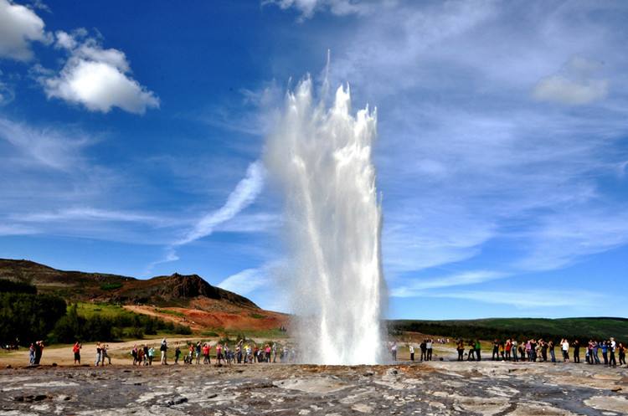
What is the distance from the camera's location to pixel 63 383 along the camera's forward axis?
804 inches

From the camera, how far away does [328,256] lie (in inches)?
1179

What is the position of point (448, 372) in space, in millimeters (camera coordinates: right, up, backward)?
(6533, -8019, -24516)

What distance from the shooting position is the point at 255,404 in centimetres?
1669

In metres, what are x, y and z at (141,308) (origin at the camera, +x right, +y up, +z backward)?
(-25.29, -14.77, -74.12)

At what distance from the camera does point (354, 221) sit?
30.6 metres

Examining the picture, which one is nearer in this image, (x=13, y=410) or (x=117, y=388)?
(x=13, y=410)

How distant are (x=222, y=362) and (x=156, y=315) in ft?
119

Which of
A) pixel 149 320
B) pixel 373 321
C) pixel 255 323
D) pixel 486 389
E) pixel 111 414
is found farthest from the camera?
pixel 255 323

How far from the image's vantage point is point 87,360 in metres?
33.7

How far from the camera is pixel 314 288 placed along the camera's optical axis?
29.4m

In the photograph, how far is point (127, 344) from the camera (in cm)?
4397

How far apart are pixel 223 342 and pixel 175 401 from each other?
2882 centimetres

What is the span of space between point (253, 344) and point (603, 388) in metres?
30.1

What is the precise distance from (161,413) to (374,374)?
10301 millimetres

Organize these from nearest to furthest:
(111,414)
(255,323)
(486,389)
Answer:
(111,414) → (486,389) → (255,323)

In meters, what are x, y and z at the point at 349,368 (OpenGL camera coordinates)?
(1.68, -7.60, -23.83)

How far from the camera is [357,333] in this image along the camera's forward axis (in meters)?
28.5

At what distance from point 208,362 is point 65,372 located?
10.0 meters

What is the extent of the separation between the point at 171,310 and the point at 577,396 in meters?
66.6

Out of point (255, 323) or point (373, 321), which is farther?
point (255, 323)

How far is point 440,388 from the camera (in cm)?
1942
